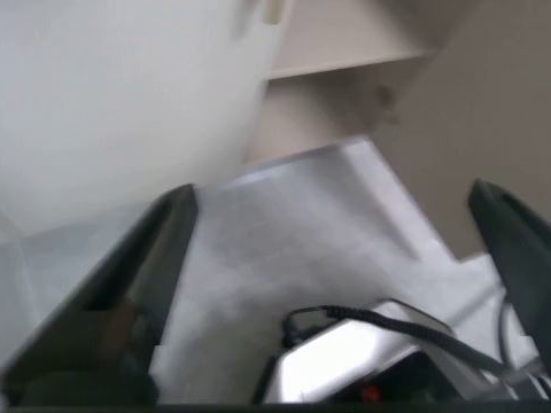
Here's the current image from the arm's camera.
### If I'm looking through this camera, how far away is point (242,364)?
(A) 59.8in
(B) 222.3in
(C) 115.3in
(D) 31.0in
D

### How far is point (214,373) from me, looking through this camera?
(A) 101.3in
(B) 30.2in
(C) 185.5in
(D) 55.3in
B

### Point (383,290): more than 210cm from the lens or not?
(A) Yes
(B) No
B

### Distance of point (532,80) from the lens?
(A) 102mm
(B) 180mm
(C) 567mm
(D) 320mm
C

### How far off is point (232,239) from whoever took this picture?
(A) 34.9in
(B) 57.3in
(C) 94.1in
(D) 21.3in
A

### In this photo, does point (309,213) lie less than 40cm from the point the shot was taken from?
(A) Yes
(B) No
B

